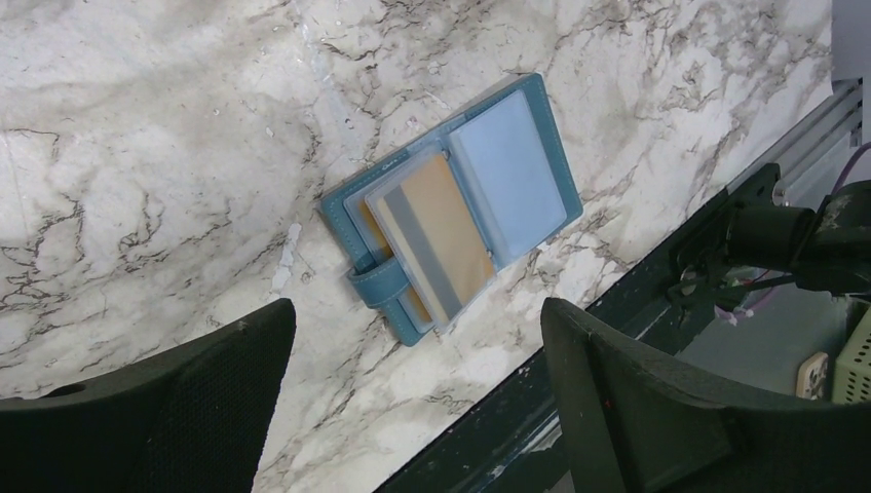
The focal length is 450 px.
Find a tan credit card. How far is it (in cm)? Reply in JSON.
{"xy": [421, 211], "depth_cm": 24.1}
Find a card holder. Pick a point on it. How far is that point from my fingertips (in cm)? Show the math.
Where the fingertips would meet: pixel (418, 307), depth: about 14.9 cm
Card holder: pixel (497, 143), depth: about 26.9 cm
Ahead = object depth - fingertip depth = 26.9 - 14.9 = 12.0 cm
Right of the fingertips: about 4.2 cm
Down from the fingertips: about -8.4 cm
Total distance = sqrt(ahead^2 + right^2 + down^2) = sqrt(12.0^2 + 4.2^2 + (-8.4)^2) = 15.2 cm
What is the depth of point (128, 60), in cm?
17.8
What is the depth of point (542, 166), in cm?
28.9
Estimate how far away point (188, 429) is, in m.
0.085
